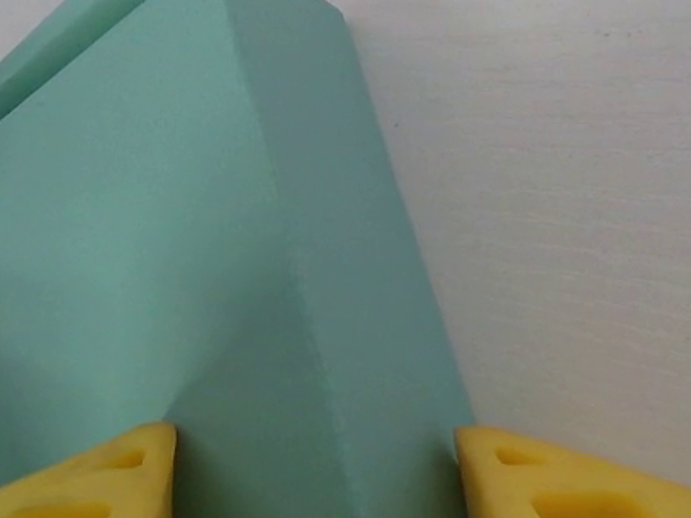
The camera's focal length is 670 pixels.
does the box located at (157, 243) sit further than 5 cm away from the lens
A: No B: Yes
B: Yes
Distance of the spot at (443, 486) from the lens?
A: 9 cm B: 17 cm
A: 9 cm
Which is closer to where the photo was taken from, the spot at (464, 333) or the spot at (612, 496)?
A: the spot at (464, 333) B: the spot at (612, 496)
B: the spot at (612, 496)
Checking: how far is the spot at (143, 228) from my camera right now?
A: 15 cm B: 9 cm
B: 9 cm
Checking: how far is the spot at (523, 478) from my camera right now?
A: 13 cm B: 20 cm C: 5 cm D: 8 cm
D: 8 cm
how far is the spot at (523, 478) from the box located at (157, 243) in real life
A: 5 cm B: 1 cm C: 3 cm D: 11 cm
A: 5 cm
